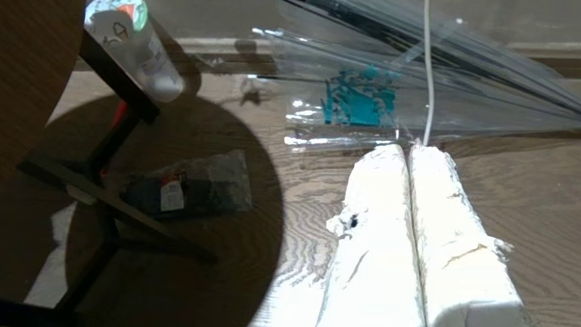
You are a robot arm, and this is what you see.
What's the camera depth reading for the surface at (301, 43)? Relative to the camera, the surface at (301, 43) sits at a depth of 66.3cm.
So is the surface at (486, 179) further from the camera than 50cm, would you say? yes
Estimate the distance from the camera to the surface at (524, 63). The estimated depth of the surface at (524, 63) from the camera is 66.3cm.
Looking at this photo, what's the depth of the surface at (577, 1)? The surface at (577, 1) is at a depth of 63.3cm.
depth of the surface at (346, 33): From the lens, the surface at (346, 33) is about 64.9cm away.
